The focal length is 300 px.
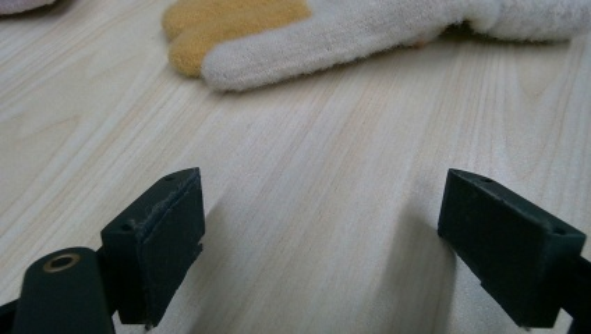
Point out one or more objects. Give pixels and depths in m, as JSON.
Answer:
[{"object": "flat glove", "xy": [335, 32], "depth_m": 0.119}]

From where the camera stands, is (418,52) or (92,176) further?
(418,52)

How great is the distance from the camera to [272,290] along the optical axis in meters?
0.094

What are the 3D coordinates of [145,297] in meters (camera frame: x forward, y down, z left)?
(0.060, 0.026, 0.030)

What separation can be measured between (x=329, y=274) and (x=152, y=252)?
0.056 metres

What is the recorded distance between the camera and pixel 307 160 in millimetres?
116

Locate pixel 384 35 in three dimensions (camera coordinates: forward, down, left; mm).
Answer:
(120, -52, -35)

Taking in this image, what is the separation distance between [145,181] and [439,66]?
137 mm

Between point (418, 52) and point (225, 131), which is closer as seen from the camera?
point (225, 131)

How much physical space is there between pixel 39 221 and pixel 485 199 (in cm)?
13.9

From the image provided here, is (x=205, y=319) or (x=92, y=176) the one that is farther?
(x=92, y=176)

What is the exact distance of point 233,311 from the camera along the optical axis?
0.091m

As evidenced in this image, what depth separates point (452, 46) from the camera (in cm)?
14.7

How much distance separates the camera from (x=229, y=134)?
12.2 cm

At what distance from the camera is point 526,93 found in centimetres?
13.3

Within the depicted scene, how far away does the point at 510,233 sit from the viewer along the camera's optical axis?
2.61 inches

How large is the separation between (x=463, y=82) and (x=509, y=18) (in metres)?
0.033

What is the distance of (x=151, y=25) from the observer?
153 millimetres
